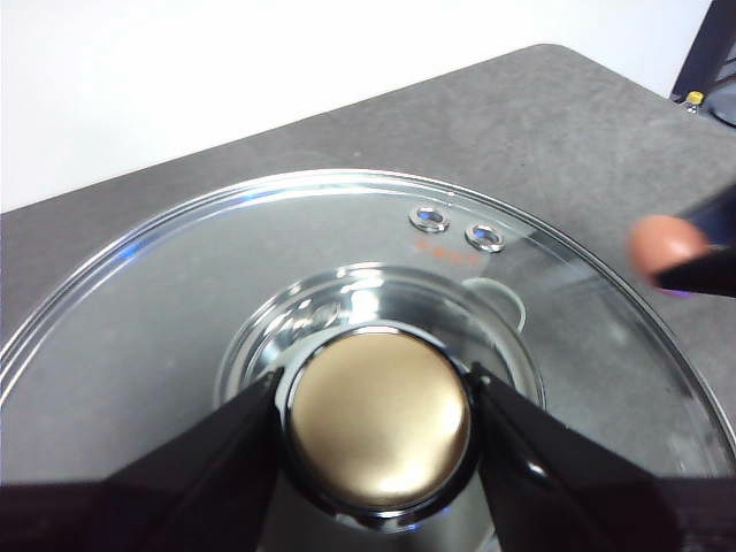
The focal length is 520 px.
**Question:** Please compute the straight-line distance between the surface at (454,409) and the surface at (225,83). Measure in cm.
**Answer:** About 77.3 cm apart.

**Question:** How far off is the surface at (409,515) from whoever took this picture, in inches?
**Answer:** About 3.8 in.

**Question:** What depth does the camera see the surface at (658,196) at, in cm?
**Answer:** The camera is 78.0 cm from the surface at (658,196).

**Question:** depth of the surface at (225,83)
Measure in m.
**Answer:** Approximately 0.772 m.

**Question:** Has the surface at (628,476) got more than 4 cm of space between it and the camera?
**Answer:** Yes.

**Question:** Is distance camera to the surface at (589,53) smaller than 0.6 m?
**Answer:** No.

